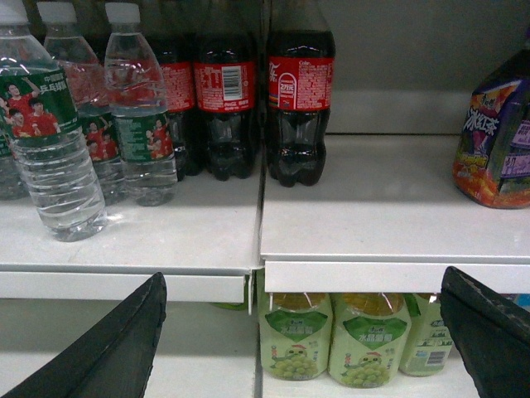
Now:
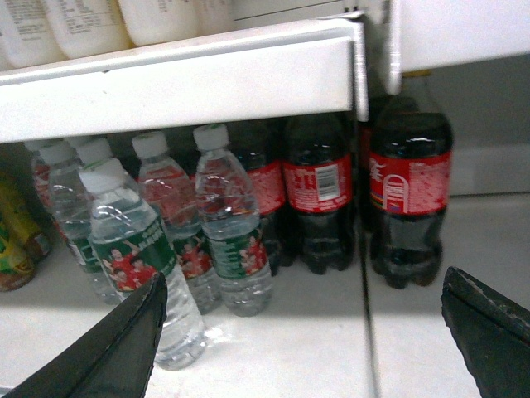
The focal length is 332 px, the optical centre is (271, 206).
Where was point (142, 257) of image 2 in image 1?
[43, 101]
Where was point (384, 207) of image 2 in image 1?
[278, 105]
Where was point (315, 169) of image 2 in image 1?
[222, 68]
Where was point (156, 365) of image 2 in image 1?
[53, 238]
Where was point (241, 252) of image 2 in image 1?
[147, 133]
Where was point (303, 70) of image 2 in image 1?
out of view
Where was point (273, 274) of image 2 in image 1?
[179, 178]
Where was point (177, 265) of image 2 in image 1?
[81, 131]
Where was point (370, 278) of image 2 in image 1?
[267, 183]
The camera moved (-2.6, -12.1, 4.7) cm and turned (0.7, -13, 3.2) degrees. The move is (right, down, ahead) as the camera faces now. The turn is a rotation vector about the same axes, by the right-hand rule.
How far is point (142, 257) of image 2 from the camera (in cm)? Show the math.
In image 1: (43, 101)
Lens distortion: small
With the camera's turn undone = (43, 101) rotated by (-0.7, 13, -3.2) degrees = (136, 127)
Disparity in y = 127 - 257 = -130 px
Pixels from centre = 127 - 206 = -79 px
Depth = (focal length × move down - pixels from centre × move ahead) / disparity = (332 × (-12.1) - (-79) × 4.7) / (-130) = (-4017.2 - (-371.3)) / (-130) = -3645.9 / (-130) = 28.0 cm
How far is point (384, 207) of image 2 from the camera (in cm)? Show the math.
In image 1: (278, 105)
Lens distortion: small
With the camera's turn undone = (278, 105) rotated by (-0.7, 13, -3.2) degrees = (349, 104)
Disparity in y = 104 - 207 = -103 px
Pixels from centre = 104 - 206 = -102 px
Depth = (focal length × move down - pixels from centre × move ahead) / disparity = (332 × (-12.1) - (-102) × 4.7) / (-103) = (-4017.2 - (-479.4)) / (-103) = -3537.8 / (-103) = 34.3 cm
